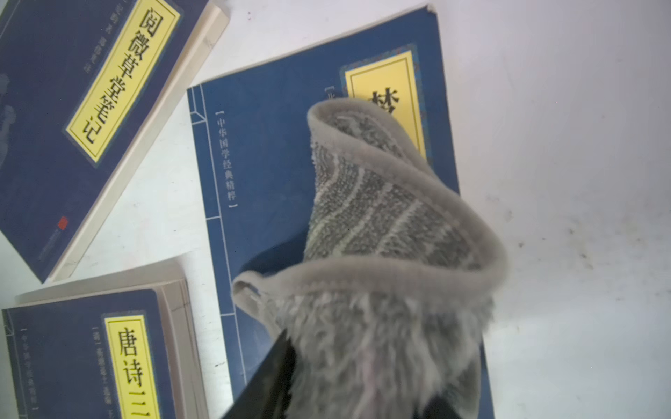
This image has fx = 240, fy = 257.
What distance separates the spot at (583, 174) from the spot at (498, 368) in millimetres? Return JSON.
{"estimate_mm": 97}

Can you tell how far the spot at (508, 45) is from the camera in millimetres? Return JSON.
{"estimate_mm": 113}

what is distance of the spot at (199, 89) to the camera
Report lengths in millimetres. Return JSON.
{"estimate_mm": 131}

